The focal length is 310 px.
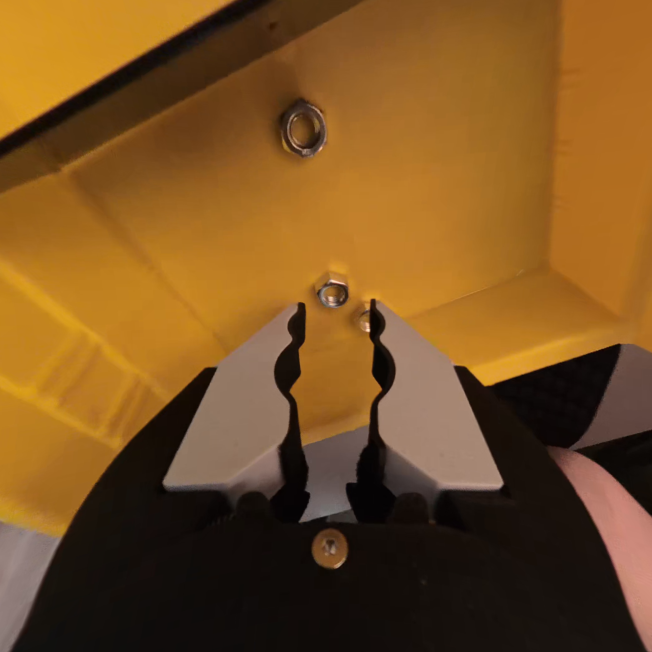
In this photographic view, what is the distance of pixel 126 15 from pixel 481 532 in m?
0.17

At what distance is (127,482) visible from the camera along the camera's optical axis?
6.5 centimetres

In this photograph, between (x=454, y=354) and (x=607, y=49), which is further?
(x=454, y=354)

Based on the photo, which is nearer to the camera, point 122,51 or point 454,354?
point 122,51

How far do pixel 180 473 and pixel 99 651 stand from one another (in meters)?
0.03

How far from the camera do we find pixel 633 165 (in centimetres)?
10.1

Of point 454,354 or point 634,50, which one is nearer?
point 634,50

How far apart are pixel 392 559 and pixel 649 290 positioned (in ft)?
0.46

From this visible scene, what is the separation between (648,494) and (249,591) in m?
0.48

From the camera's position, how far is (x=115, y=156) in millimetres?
121

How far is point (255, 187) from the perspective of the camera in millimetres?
131

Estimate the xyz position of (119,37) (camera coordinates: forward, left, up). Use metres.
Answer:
(0.102, 0.065, 0.091)

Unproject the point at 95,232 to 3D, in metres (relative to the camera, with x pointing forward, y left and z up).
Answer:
(0.126, 0.090, 0.037)

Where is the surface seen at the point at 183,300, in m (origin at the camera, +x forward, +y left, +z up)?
(0.160, 0.072, 0.013)

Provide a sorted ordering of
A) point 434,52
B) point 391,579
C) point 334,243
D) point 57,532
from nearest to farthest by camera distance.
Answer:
point 391,579
point 57,532
point 434,52
point 334,243

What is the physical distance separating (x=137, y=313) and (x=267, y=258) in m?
0.06

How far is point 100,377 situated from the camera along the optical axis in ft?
0.36

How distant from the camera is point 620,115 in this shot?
9.8 centimetres

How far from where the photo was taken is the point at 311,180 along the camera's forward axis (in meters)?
0.13

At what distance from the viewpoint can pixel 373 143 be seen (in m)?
0.12

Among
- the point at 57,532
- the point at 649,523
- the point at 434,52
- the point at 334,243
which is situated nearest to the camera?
the point at 57,532

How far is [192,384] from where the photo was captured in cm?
9.0

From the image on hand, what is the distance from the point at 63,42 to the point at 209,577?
0.15m
